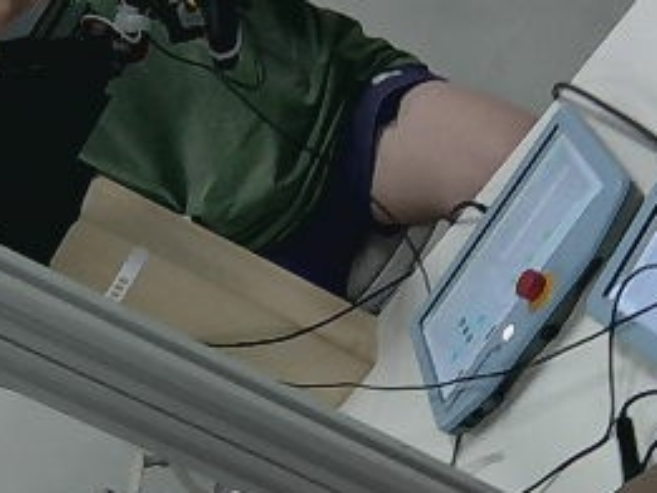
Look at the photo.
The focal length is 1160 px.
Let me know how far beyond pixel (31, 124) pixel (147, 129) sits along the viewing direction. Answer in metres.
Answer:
0.49 meters
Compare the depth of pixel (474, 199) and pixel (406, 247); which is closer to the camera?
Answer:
pixel (474, 199)
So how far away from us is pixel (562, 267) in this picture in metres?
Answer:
1.03 meters
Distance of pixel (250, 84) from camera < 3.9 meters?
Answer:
yes
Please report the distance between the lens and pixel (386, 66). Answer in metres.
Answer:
1.67 meters
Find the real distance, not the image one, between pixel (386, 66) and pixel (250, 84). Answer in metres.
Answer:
0.20 meters
